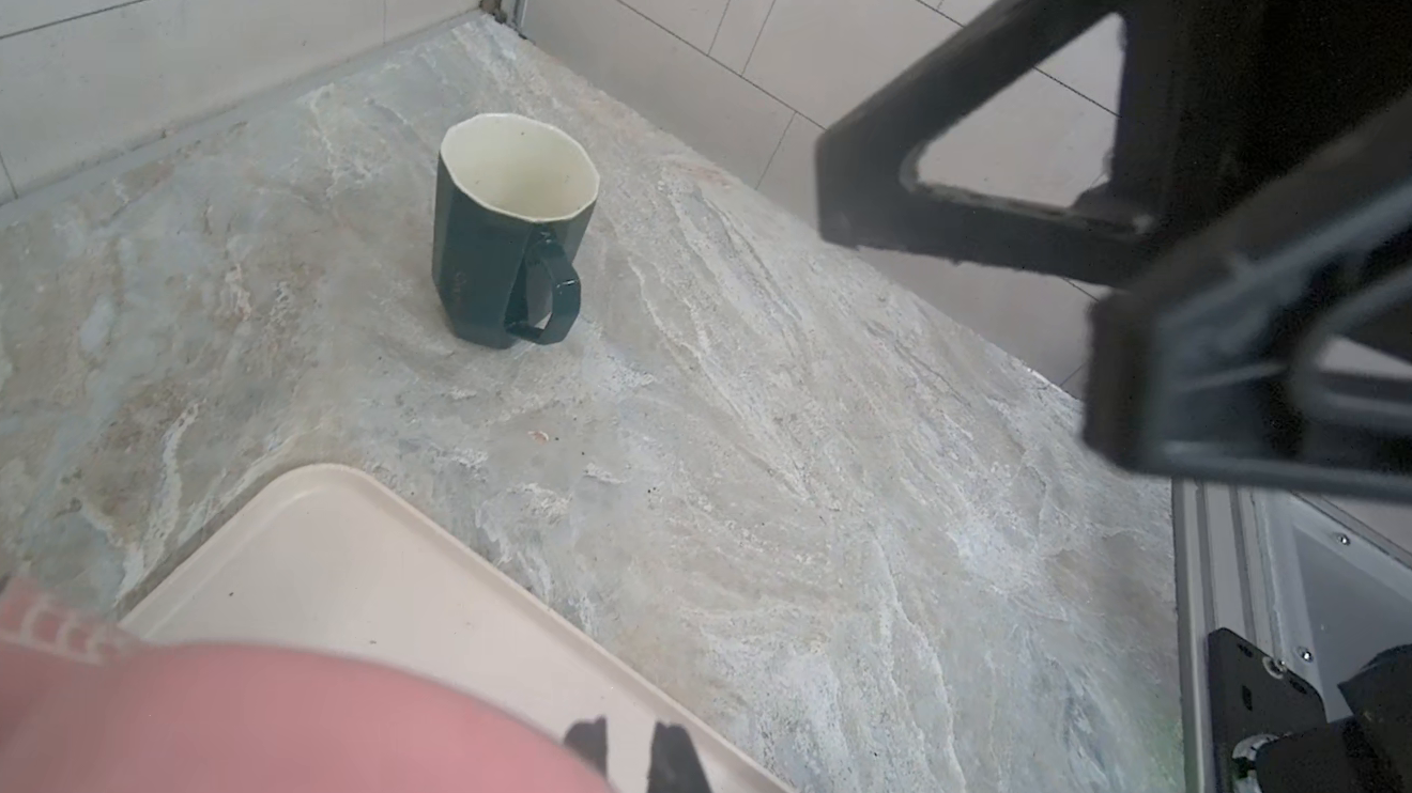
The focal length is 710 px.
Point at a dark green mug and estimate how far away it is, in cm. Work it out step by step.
Position in the image: (486, 221)
Endpoints: (435, 226), (582, 235)
Size in the image = sqrt((582 - 435)**2 + (235 - 226)**2) = 147 px
Real size ~ 7.8 cm
Depth = focal length * real size / size in the image = 710 * 7.8 / 147 = 37.7 cm
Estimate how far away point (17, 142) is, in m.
0.42
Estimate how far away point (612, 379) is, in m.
0.46
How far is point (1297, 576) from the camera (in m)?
0.54
